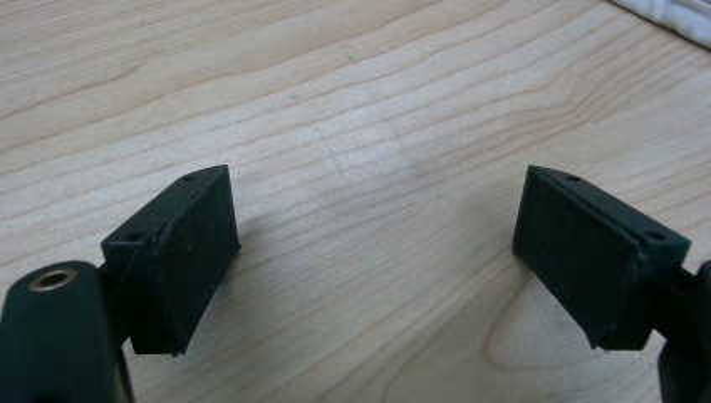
Operator: I'd like the distance from the camera to the point at (292, 276). Give it in mm. No need to be exact.
Robot: The point at (292, 276) sits about 95 millimeters away.
Operator: whether the point at (74, 41) is farther from the viewer than the point at (408, 229)
Yes or no?
Robot: Yes.
Operator: Estimate the depth separation of the point at (178, 81) relative to the point at (547, 229). Give it in mm. No need to be exact.
Robot: Just about 44 millimeters.
Operator: Given 230 millimeters, is the point at (260, 125) nearer the camera than that? Yes or no?
Robot: Yes.
